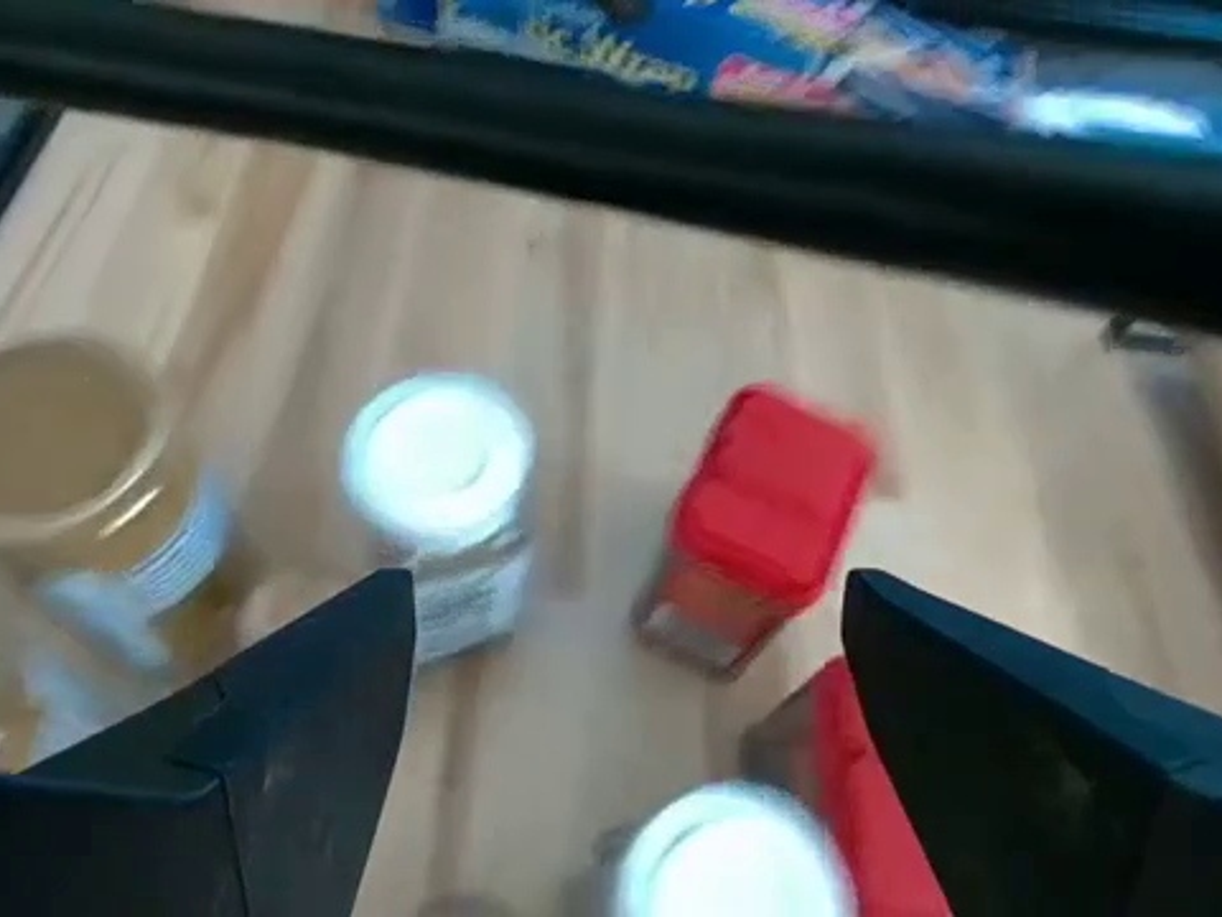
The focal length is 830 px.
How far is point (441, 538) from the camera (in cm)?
20.0
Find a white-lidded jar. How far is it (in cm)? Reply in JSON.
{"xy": [441, 434], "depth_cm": 20.6}
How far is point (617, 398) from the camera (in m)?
0.348
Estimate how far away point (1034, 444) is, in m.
0.354
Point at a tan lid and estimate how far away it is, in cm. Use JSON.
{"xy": [39, 436], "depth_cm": 19.3}
